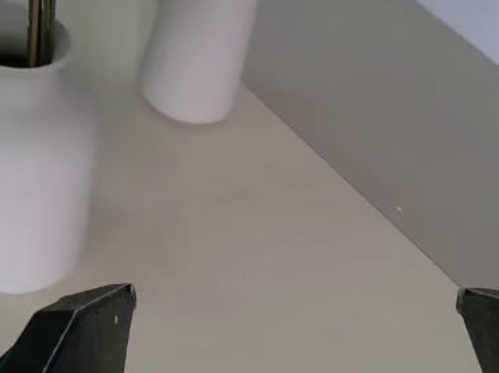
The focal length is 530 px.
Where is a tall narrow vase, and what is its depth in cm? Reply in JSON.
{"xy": [204, 22], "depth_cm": 37.2}
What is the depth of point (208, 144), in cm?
45.0
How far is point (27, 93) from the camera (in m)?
0.22
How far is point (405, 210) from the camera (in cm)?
50.2
